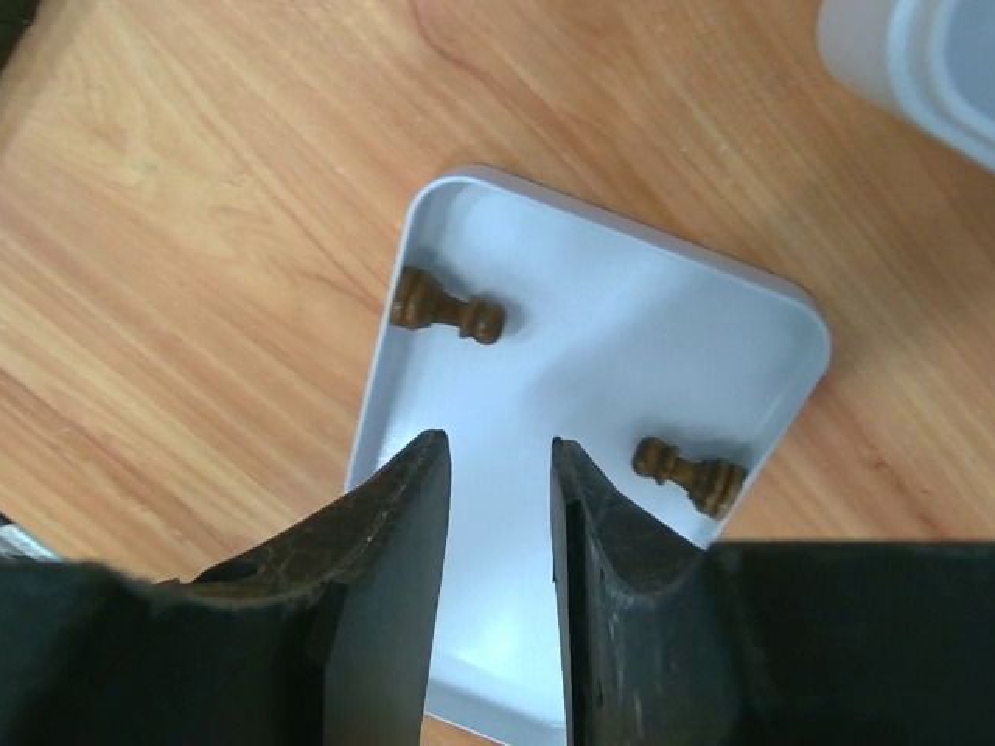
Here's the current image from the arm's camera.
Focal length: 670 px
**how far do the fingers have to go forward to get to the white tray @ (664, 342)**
around 2.8 centimeters

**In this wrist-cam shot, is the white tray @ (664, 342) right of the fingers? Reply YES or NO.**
YES

